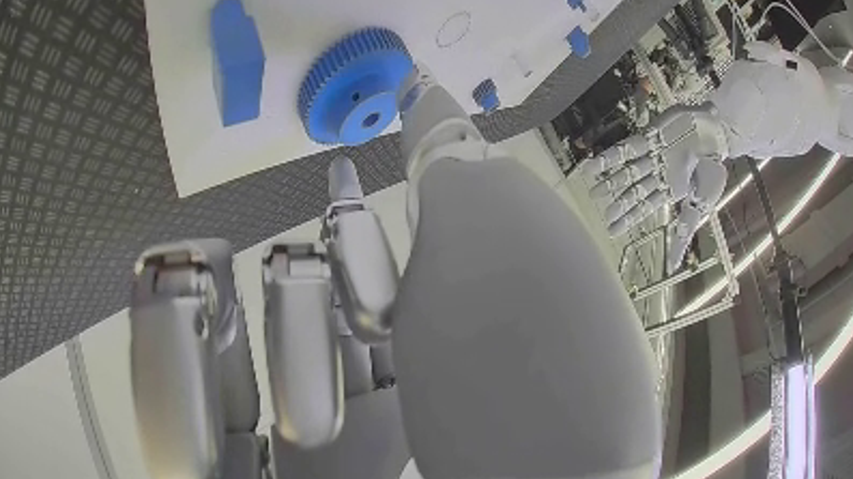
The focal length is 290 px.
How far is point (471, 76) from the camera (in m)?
0.225
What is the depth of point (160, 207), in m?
0.125
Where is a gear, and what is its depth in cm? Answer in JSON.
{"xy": [357, 84], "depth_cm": 12.2}
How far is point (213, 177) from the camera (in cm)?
13.7
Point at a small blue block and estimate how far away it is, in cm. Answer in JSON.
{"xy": [237, 54], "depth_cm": 6.4}
